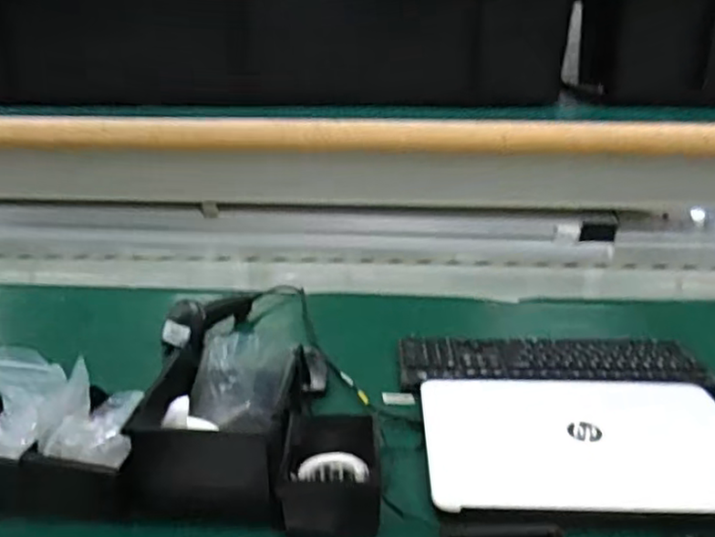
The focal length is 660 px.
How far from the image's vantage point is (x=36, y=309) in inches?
45.76

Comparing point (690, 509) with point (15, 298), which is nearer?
point (690, 509)

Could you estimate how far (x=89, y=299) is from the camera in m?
1.218

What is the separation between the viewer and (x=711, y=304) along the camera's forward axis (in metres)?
1.172

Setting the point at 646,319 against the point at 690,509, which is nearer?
the point at 690,509

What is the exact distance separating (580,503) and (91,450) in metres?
0.513

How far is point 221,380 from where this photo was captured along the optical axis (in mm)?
769

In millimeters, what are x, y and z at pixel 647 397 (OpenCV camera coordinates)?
(366, 163, 832)

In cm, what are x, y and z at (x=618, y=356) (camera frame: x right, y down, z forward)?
(38.0, 12.8, 96.0)

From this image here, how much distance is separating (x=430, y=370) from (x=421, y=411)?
0.109 meters

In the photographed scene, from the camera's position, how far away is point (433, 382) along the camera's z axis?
0.901 meters

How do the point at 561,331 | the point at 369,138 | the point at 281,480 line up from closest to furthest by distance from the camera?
the point at 369,138 → the point at 281,480 → the point at 561,331

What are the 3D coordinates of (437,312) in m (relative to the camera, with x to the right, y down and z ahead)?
(0.195, 0.108, 1.610)

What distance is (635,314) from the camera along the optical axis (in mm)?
1233

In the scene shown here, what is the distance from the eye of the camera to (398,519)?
0.683 m

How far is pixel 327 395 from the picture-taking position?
35.68 inches

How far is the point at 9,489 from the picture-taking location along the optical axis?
68.8 cm

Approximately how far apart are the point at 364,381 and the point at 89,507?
0.923 meters

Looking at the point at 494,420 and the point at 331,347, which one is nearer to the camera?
the point at 494,420

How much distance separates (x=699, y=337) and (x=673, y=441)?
419mm

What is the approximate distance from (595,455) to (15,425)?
65.0 cm

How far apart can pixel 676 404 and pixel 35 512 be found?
75.7cm

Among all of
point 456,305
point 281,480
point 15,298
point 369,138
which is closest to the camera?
point 369,138
